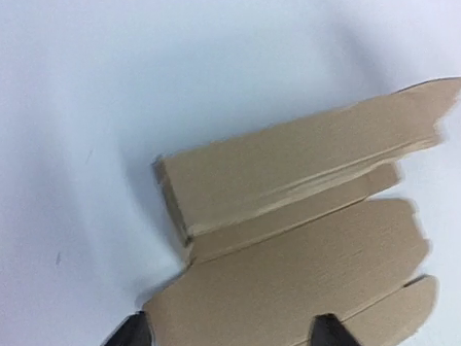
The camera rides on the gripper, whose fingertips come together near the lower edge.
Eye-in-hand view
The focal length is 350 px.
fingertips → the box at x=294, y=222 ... 213 mm
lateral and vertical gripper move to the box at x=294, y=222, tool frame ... right: 54 mm; down: 95 mm
